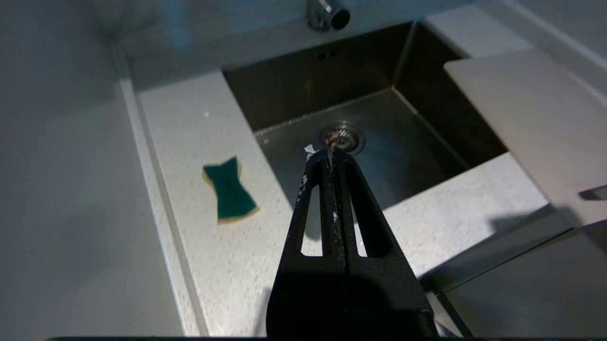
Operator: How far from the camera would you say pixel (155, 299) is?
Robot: 286 millimetres.
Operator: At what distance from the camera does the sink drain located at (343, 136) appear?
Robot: 814 millimetres.
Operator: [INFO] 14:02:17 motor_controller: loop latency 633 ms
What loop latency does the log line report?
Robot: 633 ms.
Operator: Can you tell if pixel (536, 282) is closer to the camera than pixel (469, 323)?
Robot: Yes.
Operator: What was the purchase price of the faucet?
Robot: The photo cannot show what the faucet cost.
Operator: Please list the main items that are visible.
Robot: Sink, drain, faucet, sponge, countertop, black gripper.
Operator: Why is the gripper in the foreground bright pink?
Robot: It is black, not pink.
